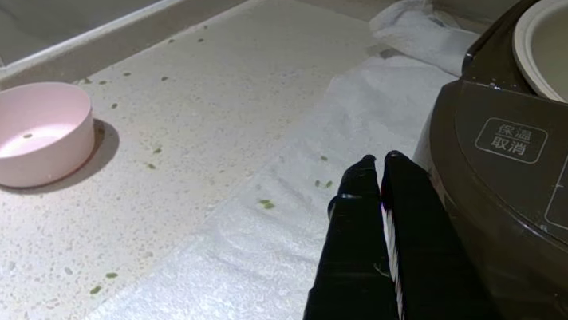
**Question:** Tell me which of the point at (136, 216) and the point at (203, 107) is more distant from the lens.
**Answer:** point at (203, 107)

**Question:** Which is nearer to us in this shot, the point at (266, 73) or the point at (330, 140)?
**Answer:** point at (330, 140)

**Question:** At what distance from the camera does the point at (131, 165) appear? Report lengths in cm. Digits only.
**Answer:** 51.7

